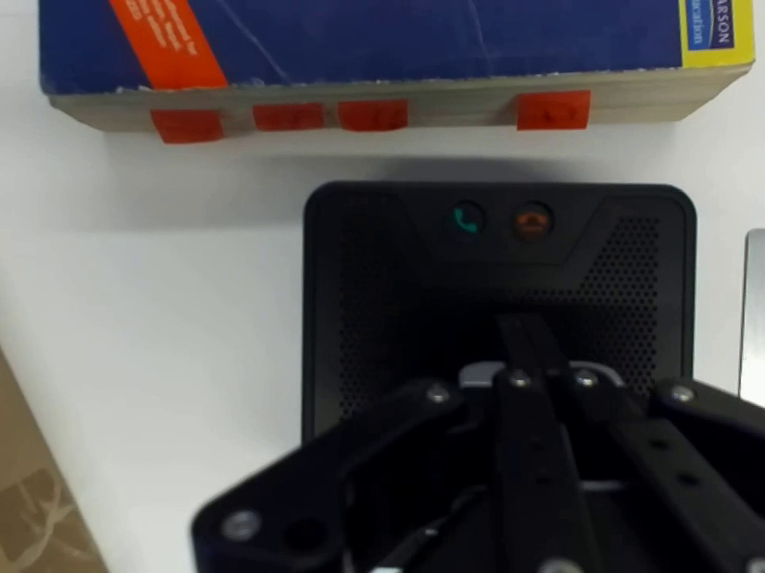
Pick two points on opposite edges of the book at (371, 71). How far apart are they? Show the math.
True size ~ 24.2 cm
Endpoints: (39, 71), (747, 71)
Apparent size = 747 - 39 = 708 px
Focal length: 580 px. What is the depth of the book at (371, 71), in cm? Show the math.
Distance from the camera = focal length * true size / apparent size = 580 * 24.2 / 708 = 19.8 cm
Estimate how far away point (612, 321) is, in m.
0.18
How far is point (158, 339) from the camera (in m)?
0.25
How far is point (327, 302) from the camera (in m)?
0.18
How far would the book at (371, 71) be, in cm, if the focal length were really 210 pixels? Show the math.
Distance from the camera = focal length * true size / apparent size = 210 * 24.2 / 708 = 7.2 cm
